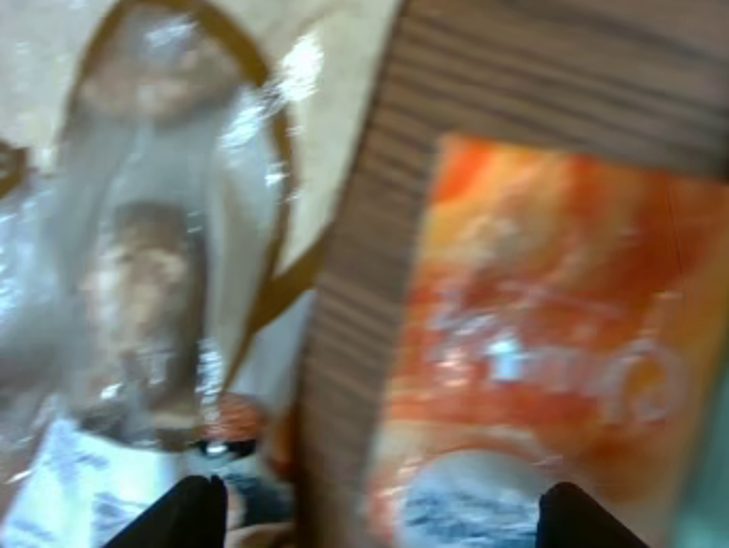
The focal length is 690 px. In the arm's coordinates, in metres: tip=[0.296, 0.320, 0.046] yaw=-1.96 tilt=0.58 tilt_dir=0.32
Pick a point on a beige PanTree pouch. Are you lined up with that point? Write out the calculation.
Beige PanTree pouch: pixel (171, 9)
Going straight down, the gripper lands at: (447, 463)
Offset right in the image ≈ -0.060 m
Offset up in the image ≈ 0.087 m
Image right, in the arm's axes = (cos(yaw), sin(yaw)) = (cos(-1.96), sin(-1.96)) = (-0.379, -0.925)
Image up, in the arm's axes = (-sin(yaw), cos(yaw)) = (0.925, -0.379)
Move = offset right × image right + offset up × image up = -0.060 × (-0.379, -0.925) + 0.087 × (0.925, -0.379) = (0.103, 0.023) m
New position = tip + move = (0.296, 0.320) + (0.103, 0.023) = (0.399, 0.343) m
Distance to move = √(0.103² + 0.023²) = 0.106 m
Lined up (within 0.02 m)? 0.106 ≥ 0.02, so no
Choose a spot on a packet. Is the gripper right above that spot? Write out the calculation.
Packet: pixel (574, 288)
Going straight down, the gripper lands at: (447, 463)
Offset right in the image ≈ 0.021 m
Offset up in the image ≈ 0.030 m
Image right, in the arm's axes = (cos(yaw), sin(yaw)) = (cos(-1.96), sin(-1.96)) = (-0.379, -0.925)
Image up, in the arm's axes = (-sin(yaw), cos(yaw)) = (0.925, -0.379)
Move = offset right × image right + offset up × image up = 0.021 × (-0.379, -0.925) + 0.030 × (0.925, -0.379) = (0.020, -0.031) m
New position = tip + move = (0.296, 0.320) + (0.020, -0.031) = (0.316, 0.289) m
Distance to move = √(0.020² + (-0.031)²) = 0.037 m
Lined up (within 0.02 m)? 0.037 ≥ 0.02, so no
